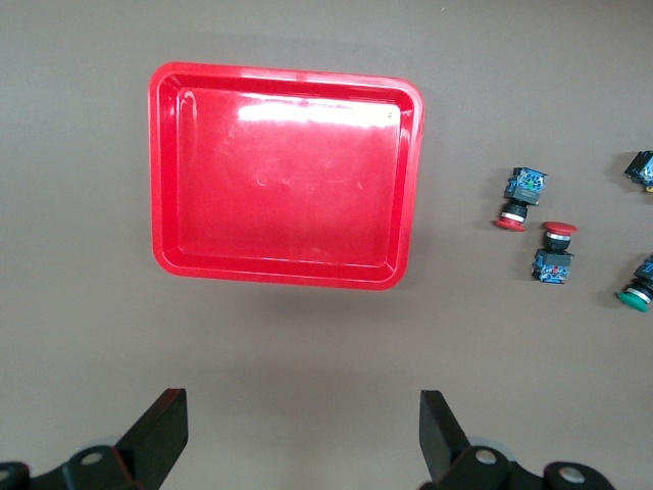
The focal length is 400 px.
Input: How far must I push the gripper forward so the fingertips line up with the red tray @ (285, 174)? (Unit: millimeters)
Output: 366
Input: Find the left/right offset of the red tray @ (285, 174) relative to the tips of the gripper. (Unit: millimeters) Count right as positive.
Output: -48
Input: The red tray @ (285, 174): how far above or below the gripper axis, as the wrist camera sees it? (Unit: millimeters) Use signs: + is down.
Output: -129
